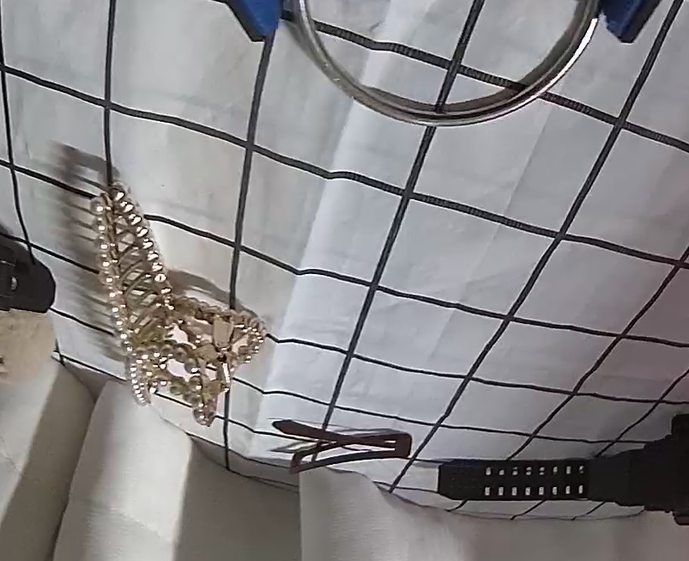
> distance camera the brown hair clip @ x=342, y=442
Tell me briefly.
Somewhere near 24.4 cm.
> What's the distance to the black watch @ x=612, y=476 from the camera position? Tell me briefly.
I'd say 20.3 cm.
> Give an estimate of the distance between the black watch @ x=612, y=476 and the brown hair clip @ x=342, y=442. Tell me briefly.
Looks like 12.4 cm.
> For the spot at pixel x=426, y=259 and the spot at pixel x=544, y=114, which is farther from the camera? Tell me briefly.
The spot at pixel x=426, y=259 is the more distant one.
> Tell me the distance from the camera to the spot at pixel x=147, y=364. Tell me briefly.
Somewhere near 17.7 cm.
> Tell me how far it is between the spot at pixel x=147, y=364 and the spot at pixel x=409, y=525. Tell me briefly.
Approximately 17.1 cm.
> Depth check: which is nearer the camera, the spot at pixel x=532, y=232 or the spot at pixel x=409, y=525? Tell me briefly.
The spot at pixel x=532, y=232 is closest.
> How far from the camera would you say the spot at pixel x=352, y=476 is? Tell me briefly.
It's roughly 27.4 cm from the lens.
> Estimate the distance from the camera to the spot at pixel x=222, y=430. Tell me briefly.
It's roughly 26.2 cm from the lens.
